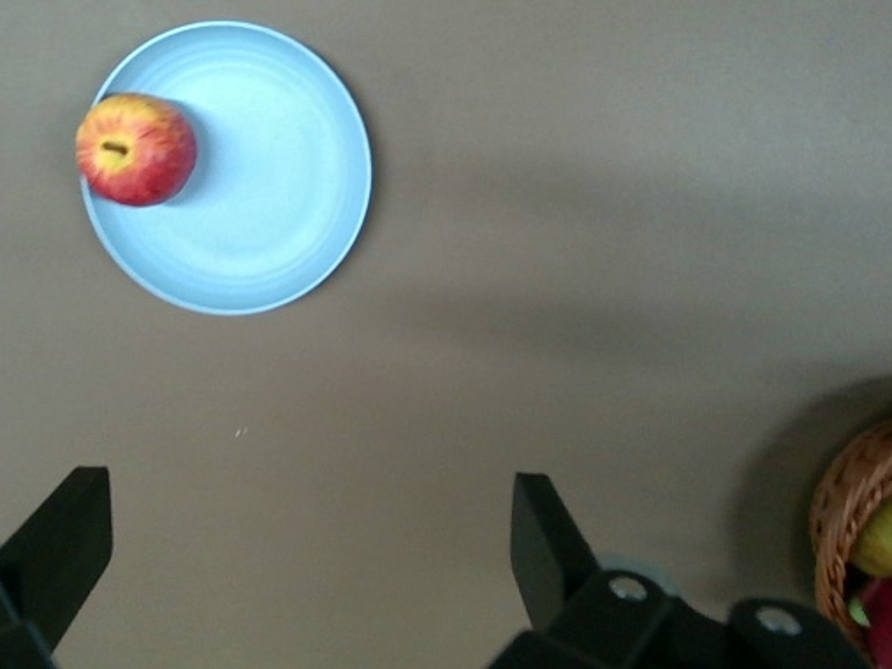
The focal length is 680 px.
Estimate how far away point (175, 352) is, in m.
0.518
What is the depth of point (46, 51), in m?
0.476
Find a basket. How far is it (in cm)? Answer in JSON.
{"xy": [871, 465], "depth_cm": 46.6}
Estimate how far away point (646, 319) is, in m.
0.505
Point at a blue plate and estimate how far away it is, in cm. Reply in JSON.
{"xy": [266, 219], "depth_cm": 48.9}
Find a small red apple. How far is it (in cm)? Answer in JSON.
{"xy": [136, 141], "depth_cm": 42.5}
